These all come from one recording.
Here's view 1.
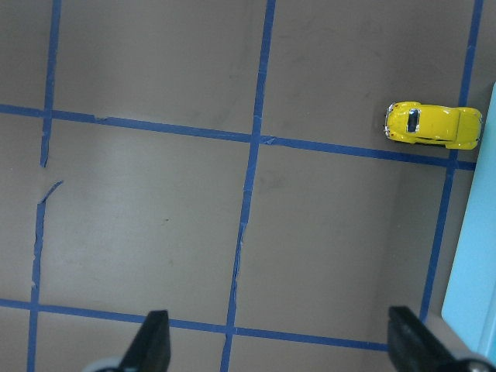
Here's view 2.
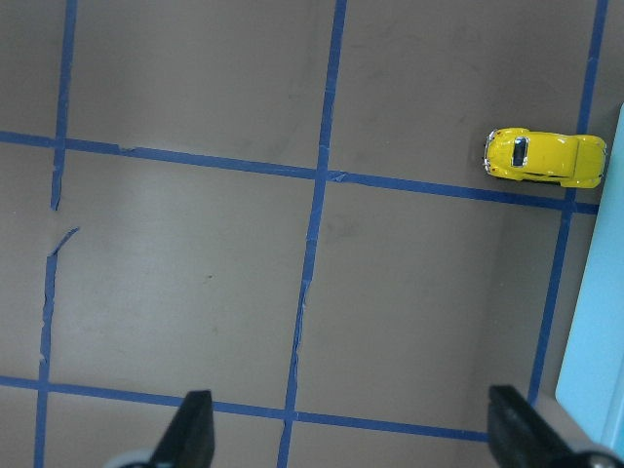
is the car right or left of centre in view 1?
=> Right.
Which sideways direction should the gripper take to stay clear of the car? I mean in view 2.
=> Left.
